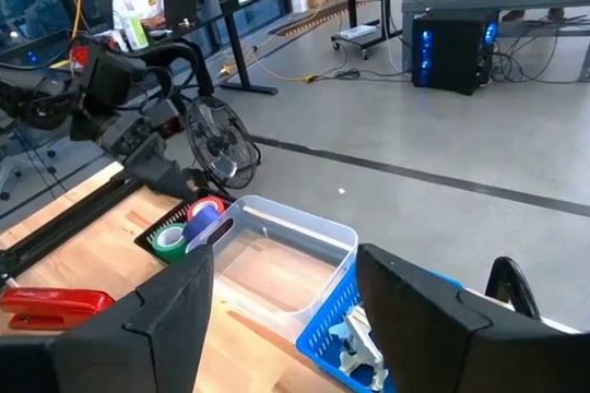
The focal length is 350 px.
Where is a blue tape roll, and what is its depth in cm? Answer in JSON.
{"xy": [208, 214], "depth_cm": 55.9}
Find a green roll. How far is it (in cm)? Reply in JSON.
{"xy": [168, 239], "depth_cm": 54.6}
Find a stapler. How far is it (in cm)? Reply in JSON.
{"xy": [49, 309], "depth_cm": 49.8}
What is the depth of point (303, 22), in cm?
493.4
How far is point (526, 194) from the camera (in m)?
1.648
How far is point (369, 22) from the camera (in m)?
3.949
